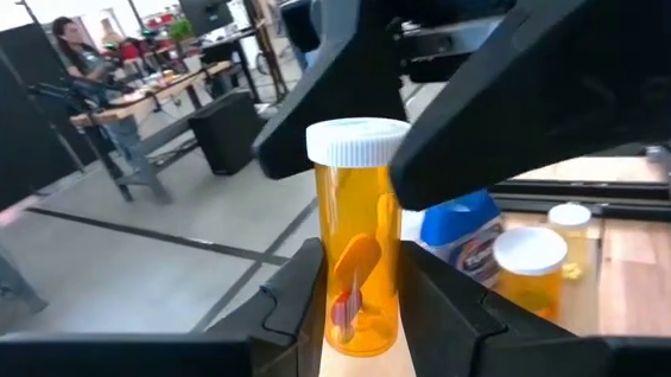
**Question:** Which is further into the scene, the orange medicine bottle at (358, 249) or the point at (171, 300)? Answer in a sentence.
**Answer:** I'd go with the point at (171, 300).

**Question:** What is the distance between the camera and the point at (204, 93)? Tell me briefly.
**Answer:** Estimated at 3.89 m.

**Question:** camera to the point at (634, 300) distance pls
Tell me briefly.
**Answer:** Looks like 0.44 m.

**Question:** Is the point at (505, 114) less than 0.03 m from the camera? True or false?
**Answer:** false

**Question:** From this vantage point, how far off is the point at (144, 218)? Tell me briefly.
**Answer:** Close to 3.04 m.

